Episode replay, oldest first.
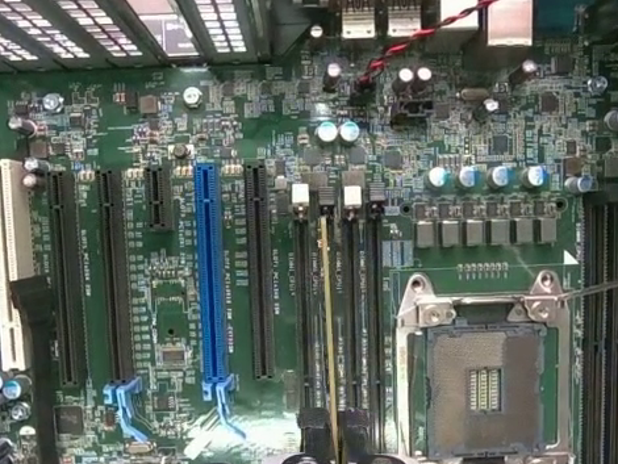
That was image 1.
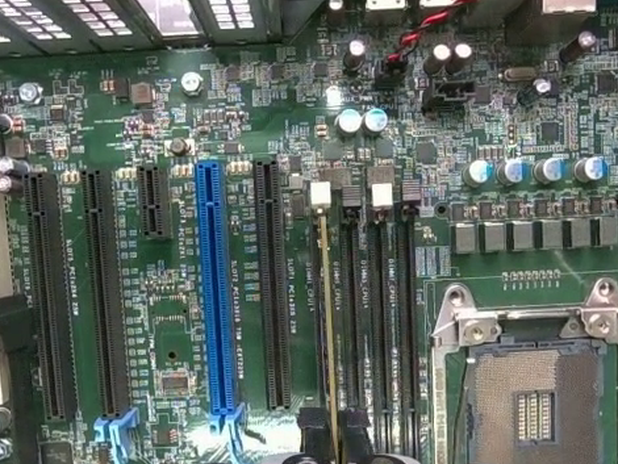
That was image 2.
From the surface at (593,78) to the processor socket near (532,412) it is 0.126 m.
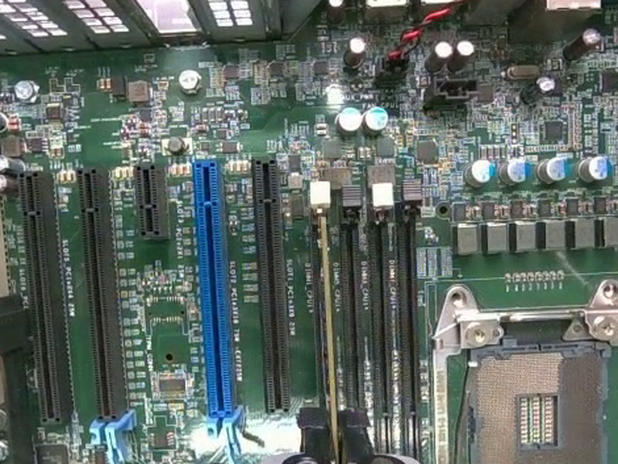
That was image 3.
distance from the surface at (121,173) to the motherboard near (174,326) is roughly 0.059 m
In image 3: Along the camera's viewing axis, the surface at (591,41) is 0.177 m out.
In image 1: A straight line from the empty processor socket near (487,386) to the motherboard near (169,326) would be 0.141 m long.
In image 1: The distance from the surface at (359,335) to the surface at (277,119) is 0.098 m.
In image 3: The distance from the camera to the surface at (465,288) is 0.188 m.
